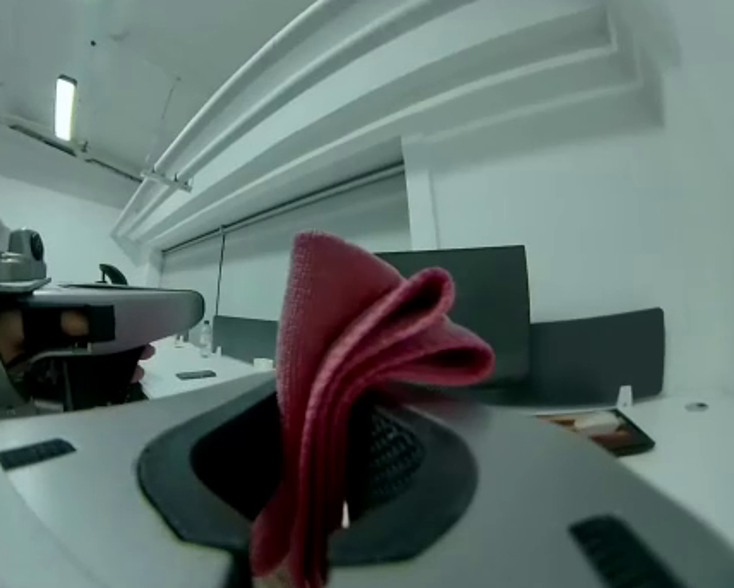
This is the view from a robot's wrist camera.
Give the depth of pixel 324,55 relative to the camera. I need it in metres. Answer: 0.735 m
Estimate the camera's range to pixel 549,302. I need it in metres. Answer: 0.740 m
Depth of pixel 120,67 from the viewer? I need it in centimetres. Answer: 113.8 cm
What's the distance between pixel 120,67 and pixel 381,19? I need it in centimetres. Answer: 266.7 cm
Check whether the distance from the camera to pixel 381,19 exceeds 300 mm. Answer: yep
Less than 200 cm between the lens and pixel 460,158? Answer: yep
